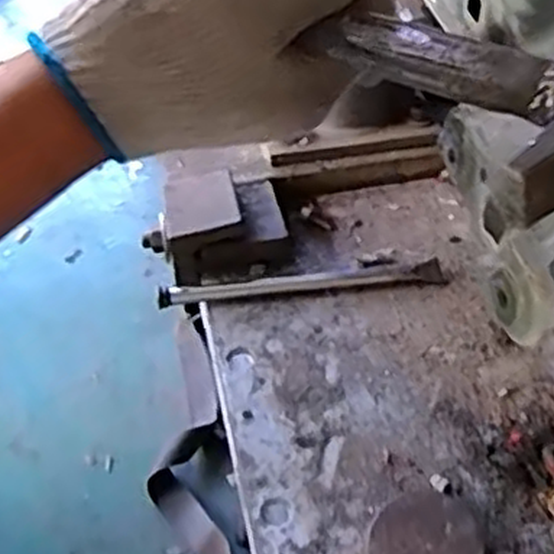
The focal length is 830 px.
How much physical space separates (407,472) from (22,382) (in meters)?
0.87

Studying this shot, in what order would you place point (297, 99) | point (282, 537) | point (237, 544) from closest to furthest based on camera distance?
point (297, 99)
point (282, 537)
point (237, 544)

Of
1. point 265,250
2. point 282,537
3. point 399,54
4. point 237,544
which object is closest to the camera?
point 399,54

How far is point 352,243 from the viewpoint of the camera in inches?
32.25

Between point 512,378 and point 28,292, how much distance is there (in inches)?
40.04

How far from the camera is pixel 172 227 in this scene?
30.58 inches

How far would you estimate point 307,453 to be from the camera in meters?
0.66

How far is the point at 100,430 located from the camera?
130.2 centimetres

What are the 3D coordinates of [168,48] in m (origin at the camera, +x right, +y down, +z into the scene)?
(-0.036, -0.079, 0.289)

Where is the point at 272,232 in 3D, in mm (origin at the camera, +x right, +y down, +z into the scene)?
(-1, -43, 792)

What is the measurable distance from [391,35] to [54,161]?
12.8cm

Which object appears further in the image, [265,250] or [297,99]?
[265,250]

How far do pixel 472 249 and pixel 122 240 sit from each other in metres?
0.90

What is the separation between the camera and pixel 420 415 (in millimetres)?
680

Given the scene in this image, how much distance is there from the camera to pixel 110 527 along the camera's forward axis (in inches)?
47.24

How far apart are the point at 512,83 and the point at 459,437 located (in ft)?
1.55

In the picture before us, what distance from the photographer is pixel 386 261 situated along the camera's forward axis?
796mm

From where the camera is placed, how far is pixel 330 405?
2.268 feet

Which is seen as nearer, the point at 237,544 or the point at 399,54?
the point at 399,54

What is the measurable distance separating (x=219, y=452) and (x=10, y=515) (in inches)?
11.08

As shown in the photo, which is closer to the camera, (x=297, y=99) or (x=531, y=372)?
(x=297, y=99)

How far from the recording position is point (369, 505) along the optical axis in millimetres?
630

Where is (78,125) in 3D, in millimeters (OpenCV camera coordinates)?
(-69, -55, 307)
